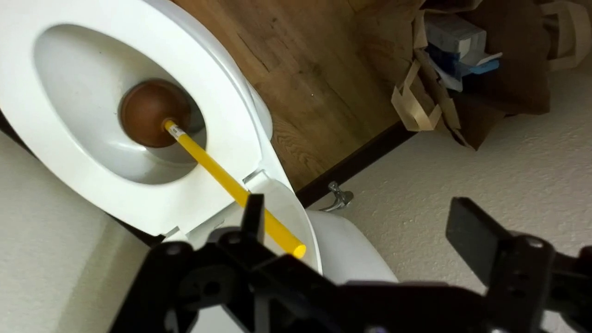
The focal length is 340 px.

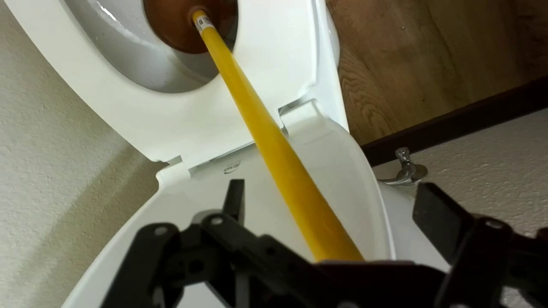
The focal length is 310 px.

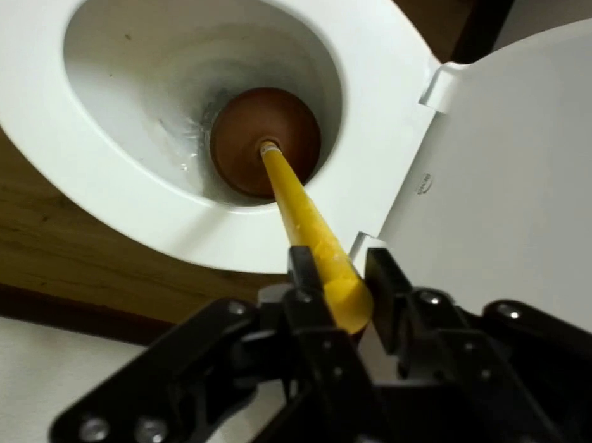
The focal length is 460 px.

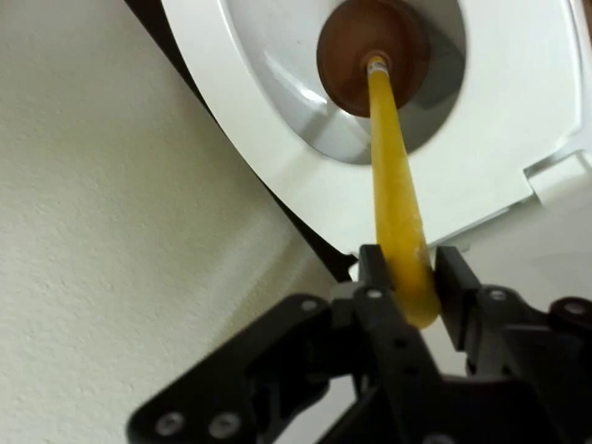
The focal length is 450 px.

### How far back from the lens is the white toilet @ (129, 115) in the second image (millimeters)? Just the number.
430

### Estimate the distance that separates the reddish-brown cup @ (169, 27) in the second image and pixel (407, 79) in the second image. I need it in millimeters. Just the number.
499

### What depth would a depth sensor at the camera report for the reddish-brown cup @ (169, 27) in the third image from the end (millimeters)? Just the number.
451

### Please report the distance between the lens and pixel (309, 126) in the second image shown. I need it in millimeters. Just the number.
337

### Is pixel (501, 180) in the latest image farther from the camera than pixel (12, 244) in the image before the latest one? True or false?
false

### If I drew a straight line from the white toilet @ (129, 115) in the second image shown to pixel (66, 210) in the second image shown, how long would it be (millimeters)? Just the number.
370

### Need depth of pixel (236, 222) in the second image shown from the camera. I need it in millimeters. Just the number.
116

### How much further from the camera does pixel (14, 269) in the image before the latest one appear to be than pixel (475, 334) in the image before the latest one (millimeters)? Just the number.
727

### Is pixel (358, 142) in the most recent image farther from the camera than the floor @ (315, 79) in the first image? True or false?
false

